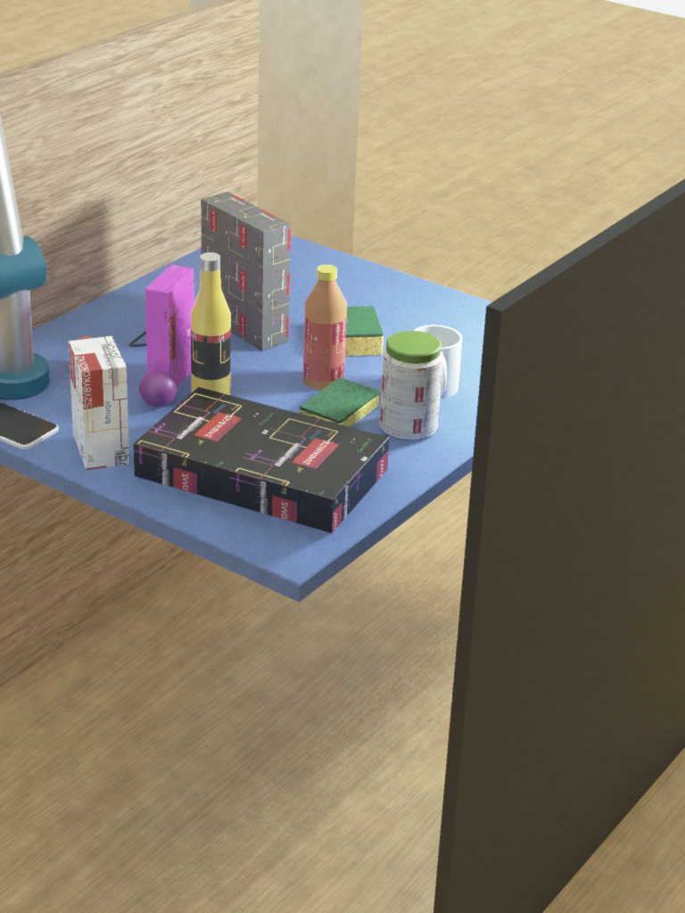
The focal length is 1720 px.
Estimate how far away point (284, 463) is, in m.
2.38
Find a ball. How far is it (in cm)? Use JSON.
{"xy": [158, 388], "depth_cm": 257.9}
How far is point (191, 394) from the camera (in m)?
2.54
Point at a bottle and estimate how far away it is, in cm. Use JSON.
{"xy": [325, 331], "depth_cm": 262.5}
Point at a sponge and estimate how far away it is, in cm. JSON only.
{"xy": [342, 402], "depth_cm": 259.4}
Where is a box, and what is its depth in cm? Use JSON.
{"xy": [99, 402], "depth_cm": 240.3}
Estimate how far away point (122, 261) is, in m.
2.95
